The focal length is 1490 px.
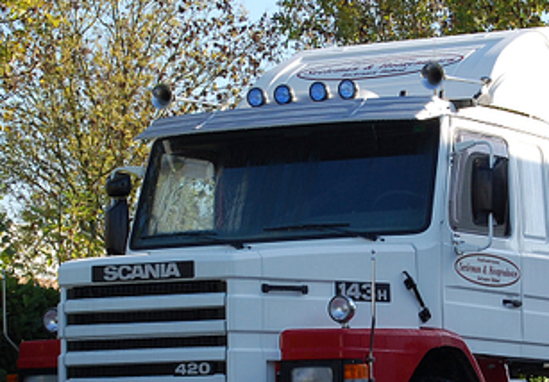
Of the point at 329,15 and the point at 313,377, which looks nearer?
the point at 313,377

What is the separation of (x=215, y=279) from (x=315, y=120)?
1598 mm

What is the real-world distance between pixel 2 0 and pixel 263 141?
6.03 meters

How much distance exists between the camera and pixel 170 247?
431 inches

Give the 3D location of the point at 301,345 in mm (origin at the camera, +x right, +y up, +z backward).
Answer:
(173, -1002, -9629)

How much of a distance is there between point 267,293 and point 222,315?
0.34 meters

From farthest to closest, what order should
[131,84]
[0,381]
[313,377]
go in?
1. [131,84]
2. [0,381]
3. [313,377]

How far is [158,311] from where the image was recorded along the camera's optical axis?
32.9ft

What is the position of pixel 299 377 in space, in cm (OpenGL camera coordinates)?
(16, -121, -963)

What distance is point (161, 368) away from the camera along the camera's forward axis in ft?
32.7

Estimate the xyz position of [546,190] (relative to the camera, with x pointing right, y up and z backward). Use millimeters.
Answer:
(2220, 10, -12078)

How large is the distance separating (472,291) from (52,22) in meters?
7.55

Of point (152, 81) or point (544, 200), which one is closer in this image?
point (544, 200)

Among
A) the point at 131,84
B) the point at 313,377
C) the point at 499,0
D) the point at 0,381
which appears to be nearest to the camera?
the point at 313,377

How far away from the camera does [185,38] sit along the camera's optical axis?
28.7 meters

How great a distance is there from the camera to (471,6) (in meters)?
22.8

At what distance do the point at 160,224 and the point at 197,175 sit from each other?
1.49ft

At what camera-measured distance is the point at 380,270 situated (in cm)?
1025

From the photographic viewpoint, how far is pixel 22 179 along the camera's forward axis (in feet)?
97.9

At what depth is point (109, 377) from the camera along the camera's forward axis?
10.2m

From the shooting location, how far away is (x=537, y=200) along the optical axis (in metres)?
11.9

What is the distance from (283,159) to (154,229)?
3.66 ft

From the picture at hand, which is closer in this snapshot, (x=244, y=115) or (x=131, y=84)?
(x=244, y=115)
